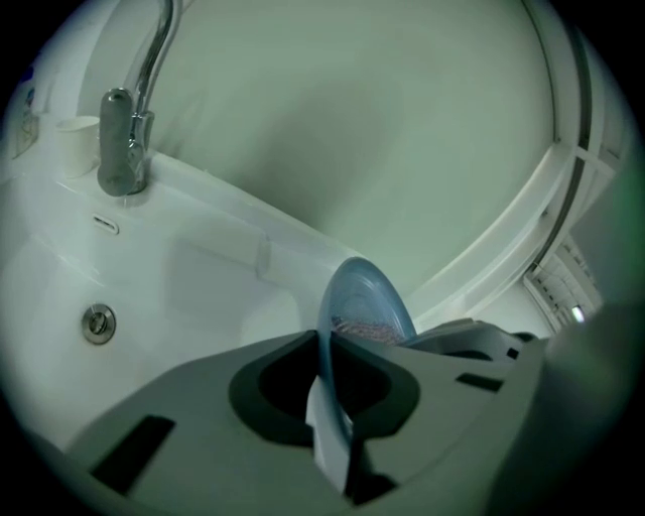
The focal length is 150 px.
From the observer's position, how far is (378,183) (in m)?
0.399

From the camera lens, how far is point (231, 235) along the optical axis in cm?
21.6

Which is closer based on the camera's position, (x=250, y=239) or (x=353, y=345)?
(x=353, y=345)

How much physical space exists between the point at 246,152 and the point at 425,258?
87.5 cm

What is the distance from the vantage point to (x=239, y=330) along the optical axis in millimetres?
213

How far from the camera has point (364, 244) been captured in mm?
556

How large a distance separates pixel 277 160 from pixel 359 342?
15.05 inches

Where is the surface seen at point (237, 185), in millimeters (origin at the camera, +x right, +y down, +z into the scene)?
(-210, -179, 327)

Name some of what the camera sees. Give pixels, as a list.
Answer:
- blue plate (368,298)

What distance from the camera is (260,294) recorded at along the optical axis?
8.82 inches

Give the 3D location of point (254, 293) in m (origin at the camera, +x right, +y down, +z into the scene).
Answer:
(-0.105, 0.055, 0.220)

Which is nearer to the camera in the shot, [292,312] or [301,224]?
[292,312]

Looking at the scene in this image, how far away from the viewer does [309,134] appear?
0.286 metres

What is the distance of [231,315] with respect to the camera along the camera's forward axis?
0.210 m

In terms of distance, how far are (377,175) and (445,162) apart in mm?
266

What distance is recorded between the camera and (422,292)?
931 millimetres

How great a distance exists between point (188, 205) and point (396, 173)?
1.620 feet

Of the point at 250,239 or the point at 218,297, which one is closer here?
the point at 218,297
